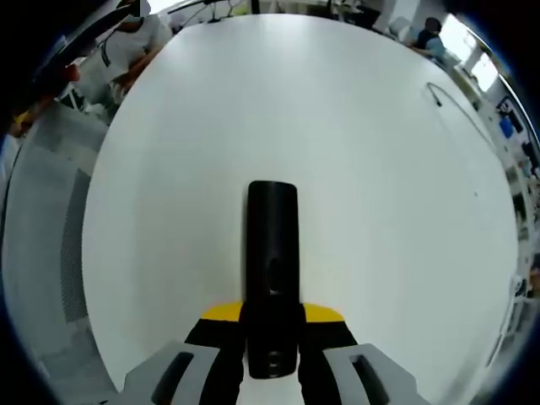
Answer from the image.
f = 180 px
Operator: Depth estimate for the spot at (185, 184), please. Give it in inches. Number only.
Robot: 5.7
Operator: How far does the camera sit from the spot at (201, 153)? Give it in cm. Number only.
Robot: 15.1
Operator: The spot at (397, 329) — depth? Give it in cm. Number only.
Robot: 11.4
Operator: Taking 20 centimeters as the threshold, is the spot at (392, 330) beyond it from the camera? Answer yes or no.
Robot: no
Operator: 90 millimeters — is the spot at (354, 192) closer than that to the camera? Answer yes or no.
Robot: no
